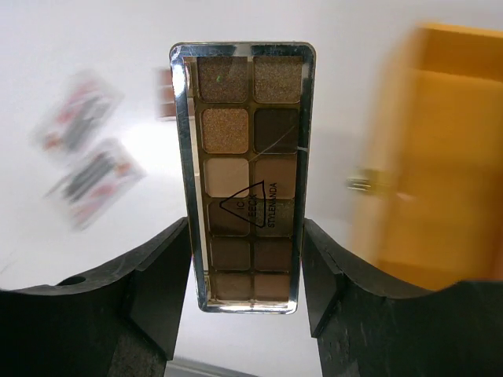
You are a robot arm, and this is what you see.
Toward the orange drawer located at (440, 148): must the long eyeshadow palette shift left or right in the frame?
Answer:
right
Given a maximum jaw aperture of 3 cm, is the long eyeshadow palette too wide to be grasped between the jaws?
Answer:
yes
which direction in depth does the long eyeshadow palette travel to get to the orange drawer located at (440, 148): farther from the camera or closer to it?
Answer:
farther
